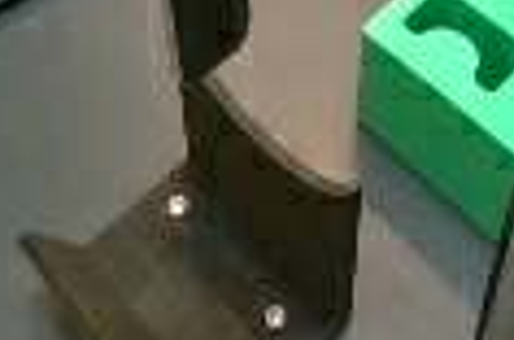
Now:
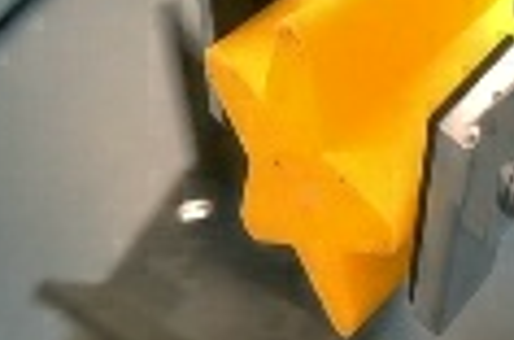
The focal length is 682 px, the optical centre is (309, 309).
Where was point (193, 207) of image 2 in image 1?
[176, 201]
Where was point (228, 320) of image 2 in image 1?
[181, 315]
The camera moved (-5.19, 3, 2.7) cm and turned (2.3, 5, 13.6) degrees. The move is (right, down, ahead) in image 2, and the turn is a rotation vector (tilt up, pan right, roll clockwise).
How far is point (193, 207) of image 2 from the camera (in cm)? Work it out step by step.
Same point in image 1: (176, 201)
Lens distortion: small, but non-square pixels can throw off triangulation
Depth by eye ~ 32.8 cm
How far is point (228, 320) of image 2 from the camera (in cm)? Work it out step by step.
Same point in image 1: (181, 315)
Lens distortion: small
Corrected for the turn = (181, 315) rotated by (-2.3, -5, -13.6) degrees = (127, 380)
Disparity in x = 127 - 228 = -101 px
Pixels from centre = 127 - 309 = -182 px
Depth = (focal length * move right - pixels from centre * move ahead) / disparity = (682 * (-5.19) - (-182) * 2.7) / (-101) = (-3539.58 - (-491.4)) / (-101) = -3048.18 / (-101) = 30.2 cm
